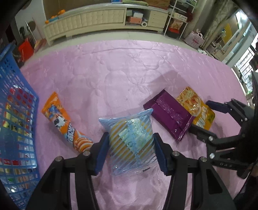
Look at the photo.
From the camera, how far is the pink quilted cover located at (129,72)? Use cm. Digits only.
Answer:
17.1
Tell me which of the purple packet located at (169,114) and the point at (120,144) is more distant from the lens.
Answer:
purple packet located at (169,114)
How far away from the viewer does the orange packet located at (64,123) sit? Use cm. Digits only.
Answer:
9.7
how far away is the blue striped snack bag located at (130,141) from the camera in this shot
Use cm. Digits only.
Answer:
9.8
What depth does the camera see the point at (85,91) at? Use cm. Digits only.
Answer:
14.7
